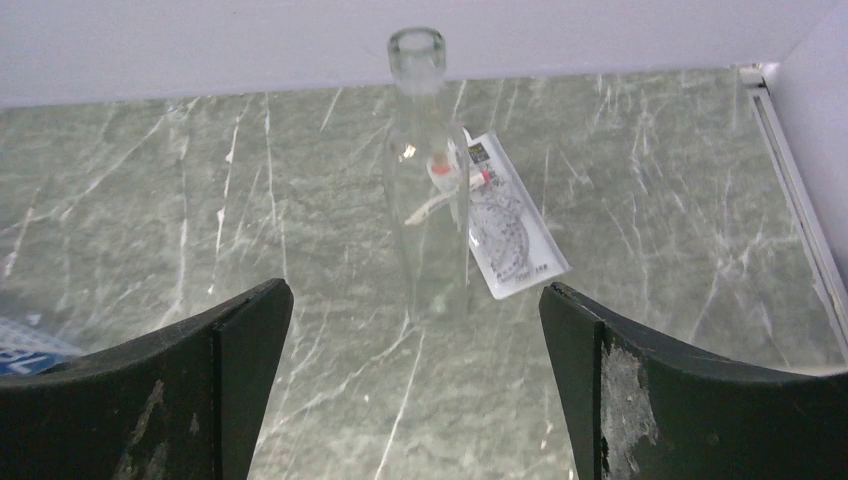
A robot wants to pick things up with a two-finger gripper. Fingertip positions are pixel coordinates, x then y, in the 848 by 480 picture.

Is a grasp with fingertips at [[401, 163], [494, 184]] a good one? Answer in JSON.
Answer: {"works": false, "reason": "finger_hits_object"}

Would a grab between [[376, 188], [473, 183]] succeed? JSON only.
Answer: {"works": true}

